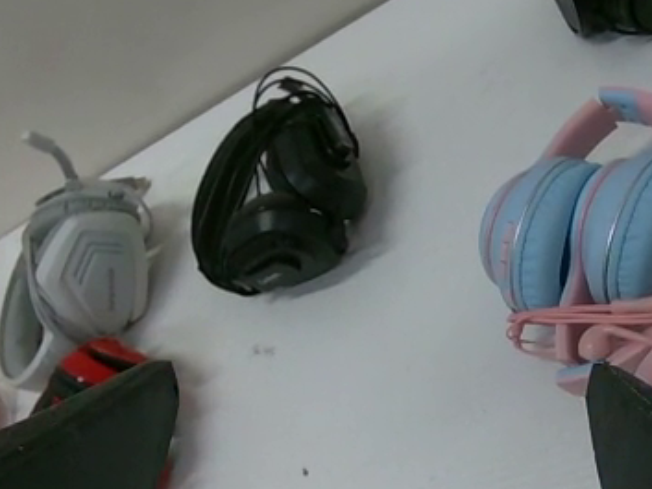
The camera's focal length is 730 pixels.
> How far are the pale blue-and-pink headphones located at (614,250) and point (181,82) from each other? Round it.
Around 21 in, point to point.
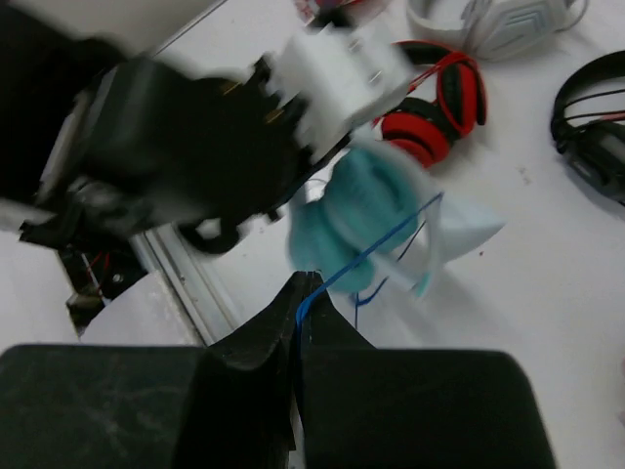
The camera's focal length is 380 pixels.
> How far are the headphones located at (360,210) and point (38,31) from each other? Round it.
Around 8 in, point to point.
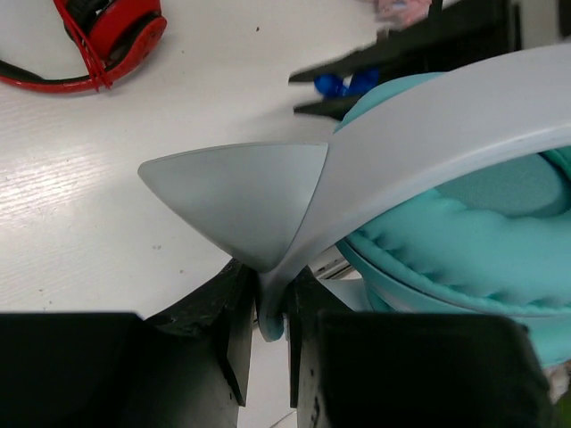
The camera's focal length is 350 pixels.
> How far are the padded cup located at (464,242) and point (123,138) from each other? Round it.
Around 14 in, point to point.
